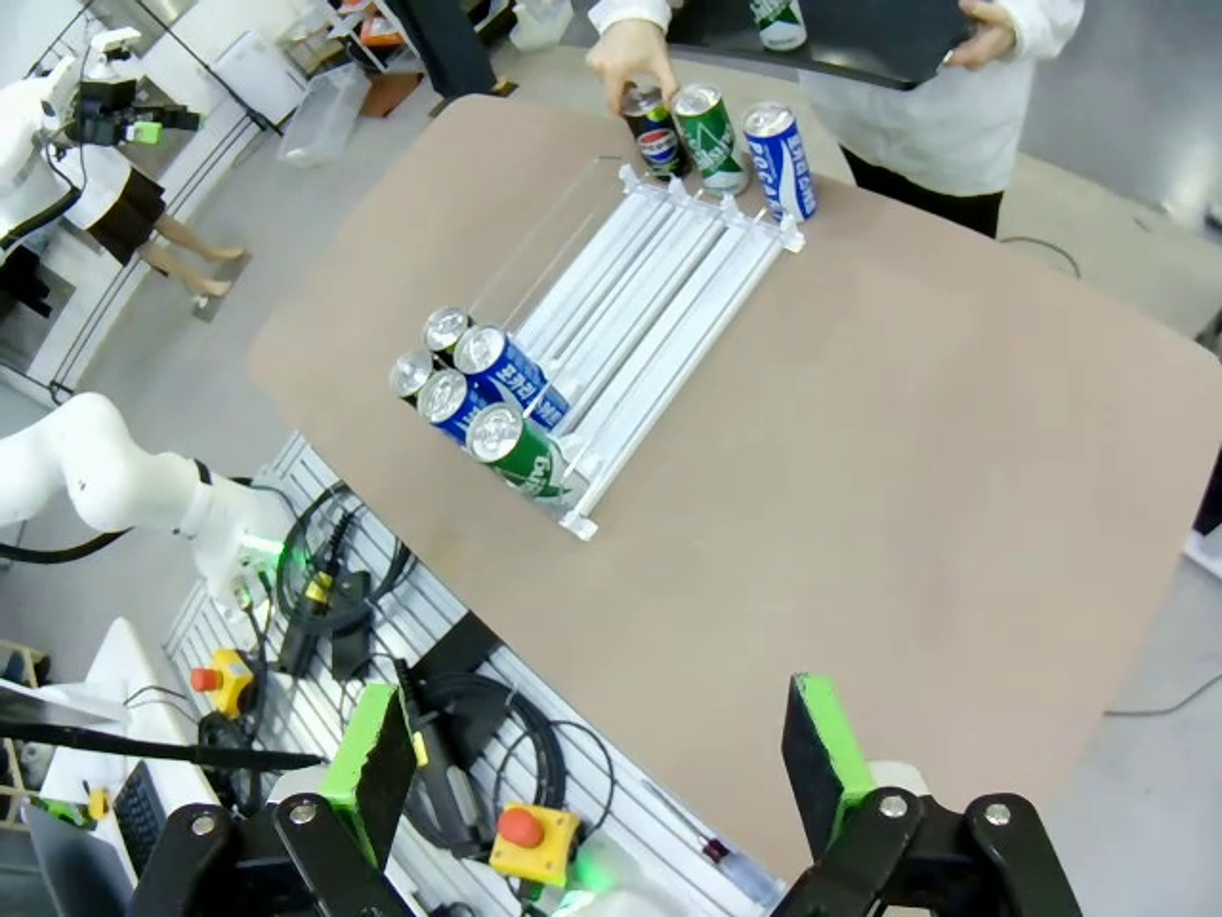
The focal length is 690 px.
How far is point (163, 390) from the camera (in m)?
2.947
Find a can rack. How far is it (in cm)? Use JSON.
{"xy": [646, 297], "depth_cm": 71.9}
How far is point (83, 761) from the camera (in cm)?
96.2
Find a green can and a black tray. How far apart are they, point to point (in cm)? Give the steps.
Green can: at (506, 440), depth ≈ 54.6 cm
Black tray: at (884, 42), depth ≈ 58.6 cm
Gap in the image plane ≈ 56.0 cm
Depth gap = 58.6 - 54.6 = 4.0 cm
Total distance = √(gap in the image plane² + depth gap²) = √(56.0² + 4.0²) = 56.1 cm
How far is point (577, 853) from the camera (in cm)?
67.8
